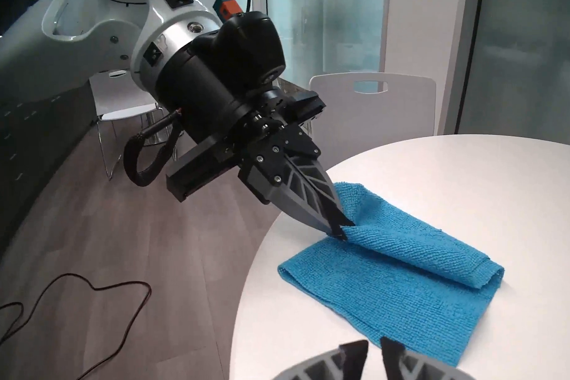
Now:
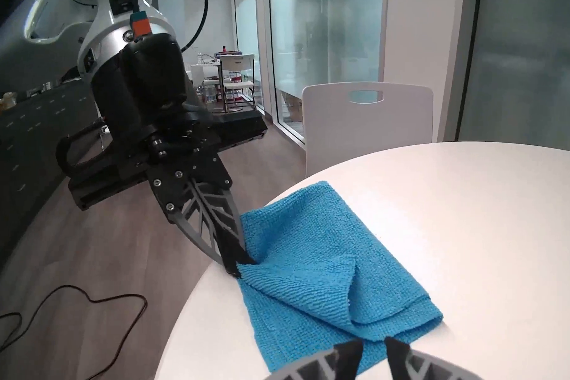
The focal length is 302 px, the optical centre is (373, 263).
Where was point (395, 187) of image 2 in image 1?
[410, 180]
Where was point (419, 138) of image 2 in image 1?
[422, 130]
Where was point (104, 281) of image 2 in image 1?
[106, 268]
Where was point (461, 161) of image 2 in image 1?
[468, 155]
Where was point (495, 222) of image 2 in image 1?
[502, 213]
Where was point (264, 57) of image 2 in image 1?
hidden
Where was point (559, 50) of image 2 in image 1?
[559, 45]
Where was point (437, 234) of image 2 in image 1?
[452, 224]
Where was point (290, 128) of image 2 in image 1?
hidden
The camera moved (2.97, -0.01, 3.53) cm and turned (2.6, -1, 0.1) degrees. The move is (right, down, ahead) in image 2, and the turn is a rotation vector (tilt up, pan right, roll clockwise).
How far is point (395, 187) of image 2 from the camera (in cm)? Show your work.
In image 1: (410, 180)
Lens distortion: small
Corrected for the turn = (410, 180) rotated by (-2.6, 1, -0.1) degrees = (415, 194)
Parallax in x = 415 - 395 = 20 px
Pixels from centre = 415 - 373 = 42 px
Depth = (focal length * move right - pixels from centre * move ahead) / parallax = (302 * 2.97 - 42 * 3.53) / 20 = (896.94 - 148.26) / 20 = 748.68 / 20 = 37.4 cm
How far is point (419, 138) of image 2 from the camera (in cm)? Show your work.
In image 1: (422, 130)
Lens distortion: small
Corrected for the turn = (422, 130) rotated by (-2.6, 1, -0.1) degrees = (426, 146)
Parallax in y = 146 - 138 = 8 px, too small to triangulate
Estimated depth: about 102.9 cm
